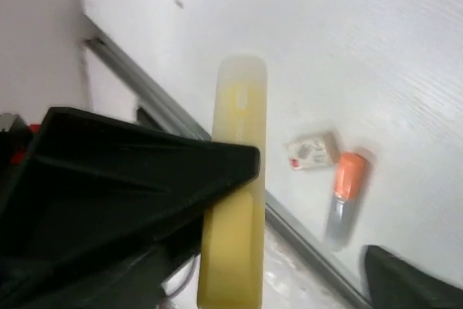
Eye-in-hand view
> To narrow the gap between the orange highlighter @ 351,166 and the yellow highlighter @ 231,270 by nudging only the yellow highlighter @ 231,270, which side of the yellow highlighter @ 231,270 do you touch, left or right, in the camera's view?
Left
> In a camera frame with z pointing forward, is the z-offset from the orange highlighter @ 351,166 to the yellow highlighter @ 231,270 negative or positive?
Negative
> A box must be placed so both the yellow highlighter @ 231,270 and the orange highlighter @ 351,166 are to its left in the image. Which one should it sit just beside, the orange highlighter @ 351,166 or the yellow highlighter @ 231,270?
The orange highlighter
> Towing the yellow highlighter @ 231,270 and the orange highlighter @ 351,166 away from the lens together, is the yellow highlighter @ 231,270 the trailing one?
Yes
